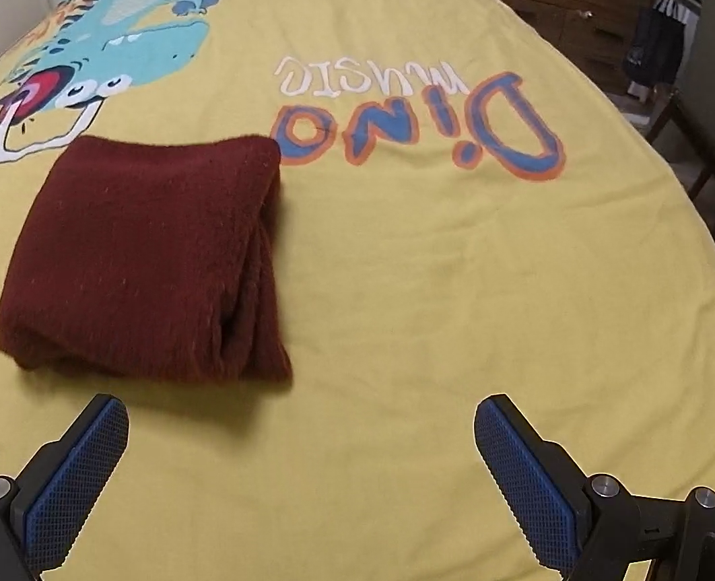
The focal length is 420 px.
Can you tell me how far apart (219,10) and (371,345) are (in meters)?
0.818

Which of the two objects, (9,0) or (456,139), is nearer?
(456,139)

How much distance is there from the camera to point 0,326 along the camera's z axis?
245mm

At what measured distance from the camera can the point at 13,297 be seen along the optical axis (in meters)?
0.243

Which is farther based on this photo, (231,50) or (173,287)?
(231,50)

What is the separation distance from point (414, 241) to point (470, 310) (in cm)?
8.1

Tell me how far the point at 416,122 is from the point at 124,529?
19.59 inches

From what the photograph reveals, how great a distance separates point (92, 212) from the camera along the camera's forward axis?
28.6 centimetres

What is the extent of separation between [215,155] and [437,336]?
0.773ft

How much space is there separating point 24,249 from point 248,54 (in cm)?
47.3

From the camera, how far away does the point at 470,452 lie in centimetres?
27.3

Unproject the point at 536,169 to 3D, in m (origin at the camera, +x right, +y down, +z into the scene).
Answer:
(0.204, -0.133, 0.425)

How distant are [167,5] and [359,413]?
1034 millimetres

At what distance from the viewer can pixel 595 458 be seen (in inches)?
10.42

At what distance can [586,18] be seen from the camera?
1.269 meters

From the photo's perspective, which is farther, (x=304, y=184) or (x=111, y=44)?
(x=111, y=44)

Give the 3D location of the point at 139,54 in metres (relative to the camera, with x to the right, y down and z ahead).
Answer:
(-0.394, -0.444, 0.606)

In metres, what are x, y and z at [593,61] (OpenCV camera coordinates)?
(1.097, -0.993, 1.438)

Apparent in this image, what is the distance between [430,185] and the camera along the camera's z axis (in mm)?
404

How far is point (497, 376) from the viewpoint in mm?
303

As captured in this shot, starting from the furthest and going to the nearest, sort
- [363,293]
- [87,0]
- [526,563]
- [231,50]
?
[87,0] > [231,50] > [363,293] > [526,563]

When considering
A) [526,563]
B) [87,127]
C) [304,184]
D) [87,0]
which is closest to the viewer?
[526,563]

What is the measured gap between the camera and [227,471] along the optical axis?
262 mm
